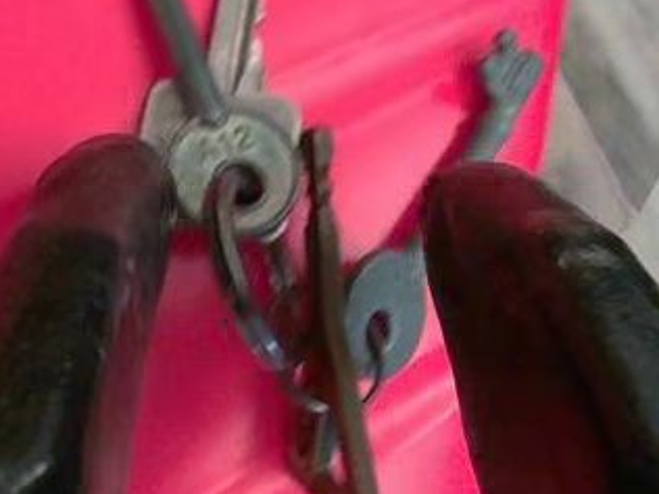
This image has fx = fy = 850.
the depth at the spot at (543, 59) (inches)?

6.0

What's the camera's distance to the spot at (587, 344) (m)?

0.066

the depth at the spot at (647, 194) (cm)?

79.6

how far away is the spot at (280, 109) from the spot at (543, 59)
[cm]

5.6

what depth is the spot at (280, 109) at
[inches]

4.9

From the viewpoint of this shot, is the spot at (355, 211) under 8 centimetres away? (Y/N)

N

